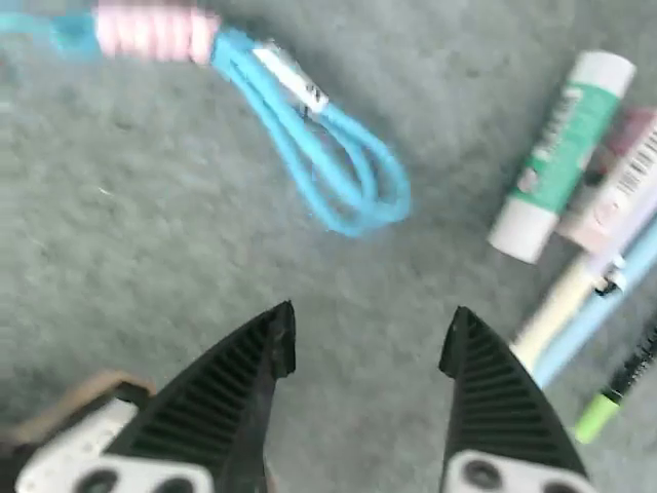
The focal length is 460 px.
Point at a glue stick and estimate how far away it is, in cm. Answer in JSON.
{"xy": [559, 154], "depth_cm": 18.0}
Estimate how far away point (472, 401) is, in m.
0.094
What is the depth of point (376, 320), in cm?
21.0
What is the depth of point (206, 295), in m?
0.201
